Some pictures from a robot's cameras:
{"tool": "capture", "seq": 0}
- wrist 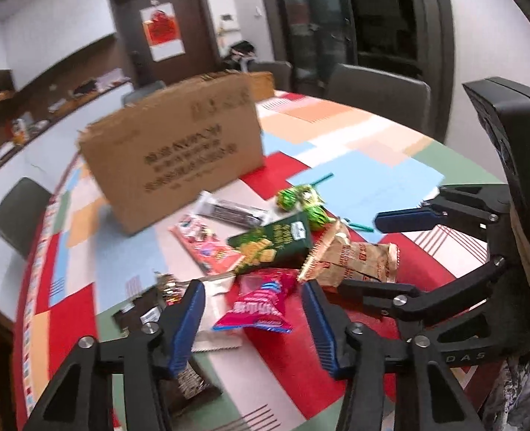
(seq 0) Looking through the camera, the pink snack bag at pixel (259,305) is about 153 mm away.
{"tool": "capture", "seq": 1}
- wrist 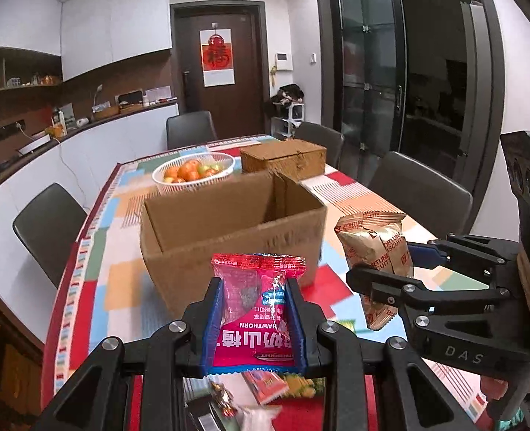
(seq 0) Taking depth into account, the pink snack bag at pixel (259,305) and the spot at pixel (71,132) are 2182 mm apart.
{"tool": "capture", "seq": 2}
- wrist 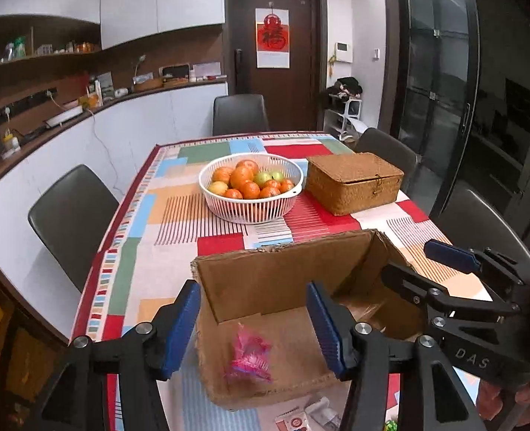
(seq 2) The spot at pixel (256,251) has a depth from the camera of 244 mm.
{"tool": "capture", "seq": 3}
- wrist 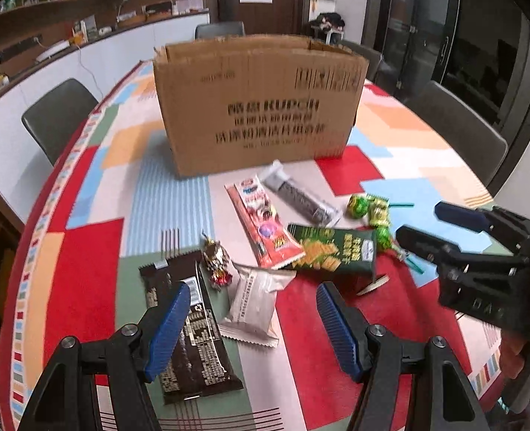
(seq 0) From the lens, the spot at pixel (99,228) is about 310 mm away.
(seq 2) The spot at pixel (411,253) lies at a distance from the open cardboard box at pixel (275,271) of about 367 mm.
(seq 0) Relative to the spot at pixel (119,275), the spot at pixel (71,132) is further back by 1113 mm.
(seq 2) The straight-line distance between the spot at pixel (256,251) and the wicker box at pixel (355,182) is 360 mm.
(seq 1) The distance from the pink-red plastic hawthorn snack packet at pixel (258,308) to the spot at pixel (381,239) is 89 mm.
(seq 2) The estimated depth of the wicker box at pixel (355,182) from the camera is 503 mm.
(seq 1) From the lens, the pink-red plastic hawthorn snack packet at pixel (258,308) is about 98 mm away.
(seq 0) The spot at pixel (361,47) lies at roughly 1778 mm from the camera.
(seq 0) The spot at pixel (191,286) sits 106 mm from the camera.
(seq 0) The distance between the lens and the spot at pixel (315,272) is 177 mm.
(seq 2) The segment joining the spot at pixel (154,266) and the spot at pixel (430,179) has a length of 1807 mm.
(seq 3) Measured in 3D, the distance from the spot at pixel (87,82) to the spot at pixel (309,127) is 1638 mm.
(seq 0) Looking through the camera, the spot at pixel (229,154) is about 307 mm away.
